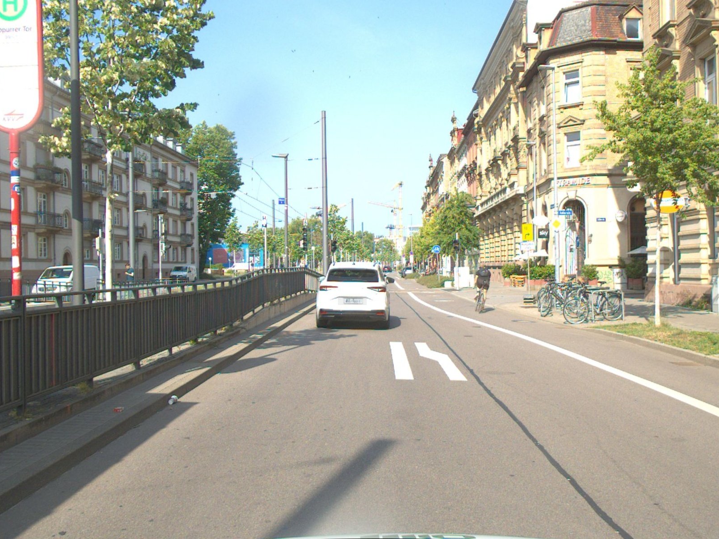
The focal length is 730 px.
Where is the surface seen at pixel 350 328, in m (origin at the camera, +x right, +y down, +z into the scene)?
(-0.21, 1.39, 18.08)

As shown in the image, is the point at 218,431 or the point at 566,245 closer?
the point at 218,431

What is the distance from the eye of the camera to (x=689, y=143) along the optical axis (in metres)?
16.0

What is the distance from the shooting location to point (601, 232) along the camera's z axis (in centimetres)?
4037

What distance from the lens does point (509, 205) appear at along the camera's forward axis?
185 feet

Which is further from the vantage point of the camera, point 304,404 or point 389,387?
point 389,387

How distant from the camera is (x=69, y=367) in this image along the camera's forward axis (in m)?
6.93

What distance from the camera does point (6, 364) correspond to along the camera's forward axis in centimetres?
581

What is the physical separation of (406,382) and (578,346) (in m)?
6.04

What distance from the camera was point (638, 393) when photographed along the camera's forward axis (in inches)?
354

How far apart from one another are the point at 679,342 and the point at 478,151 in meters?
62.1

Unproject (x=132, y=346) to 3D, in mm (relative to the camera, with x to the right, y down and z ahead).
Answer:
(-2685, 877, 8669)

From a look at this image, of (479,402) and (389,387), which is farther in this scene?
(389,387)

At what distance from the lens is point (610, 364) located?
11796 millimetres

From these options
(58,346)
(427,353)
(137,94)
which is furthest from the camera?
(427,353)

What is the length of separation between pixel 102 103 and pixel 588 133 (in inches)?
1411

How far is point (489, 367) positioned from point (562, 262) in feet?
105

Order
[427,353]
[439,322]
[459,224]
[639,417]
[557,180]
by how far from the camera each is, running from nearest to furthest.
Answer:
[639,417] → [427,353] → [439,322] → [557,180] → [459,224]

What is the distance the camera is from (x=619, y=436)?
6718 millimetres

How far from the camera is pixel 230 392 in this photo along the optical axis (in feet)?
28.7

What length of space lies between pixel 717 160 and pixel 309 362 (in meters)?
12.3

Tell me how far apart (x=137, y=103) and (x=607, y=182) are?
3523 cm

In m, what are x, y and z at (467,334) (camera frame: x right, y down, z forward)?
(2.50, 1.43, 16.70)
